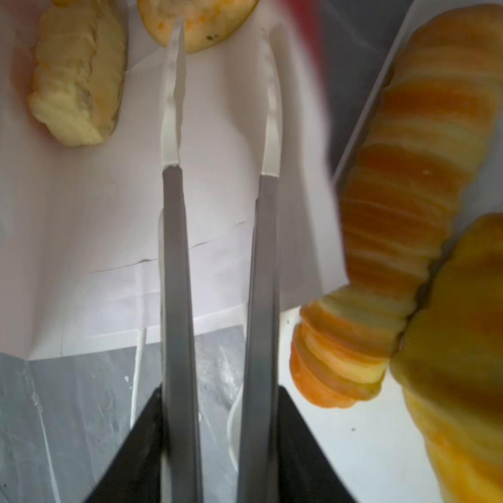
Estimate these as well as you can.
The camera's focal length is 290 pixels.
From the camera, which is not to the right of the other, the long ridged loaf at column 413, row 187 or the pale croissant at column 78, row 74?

the pale croissant

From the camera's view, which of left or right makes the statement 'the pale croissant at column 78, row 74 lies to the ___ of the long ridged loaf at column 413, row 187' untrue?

right

